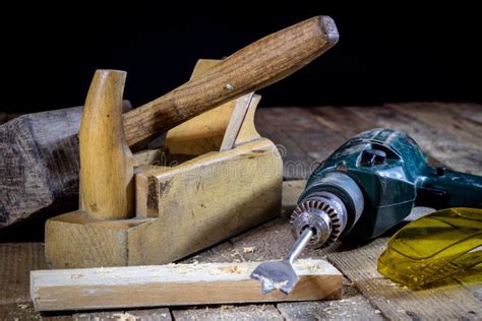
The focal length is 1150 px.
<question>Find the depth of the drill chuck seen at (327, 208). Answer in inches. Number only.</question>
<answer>42.2</answer>
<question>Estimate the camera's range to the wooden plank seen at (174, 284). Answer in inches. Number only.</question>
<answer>39.3</answer>
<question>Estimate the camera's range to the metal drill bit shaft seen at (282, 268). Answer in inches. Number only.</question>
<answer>39.0</answer>
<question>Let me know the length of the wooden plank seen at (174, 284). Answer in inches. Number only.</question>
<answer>10.6</answer>
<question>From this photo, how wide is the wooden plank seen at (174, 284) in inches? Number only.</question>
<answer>1.3</answer>
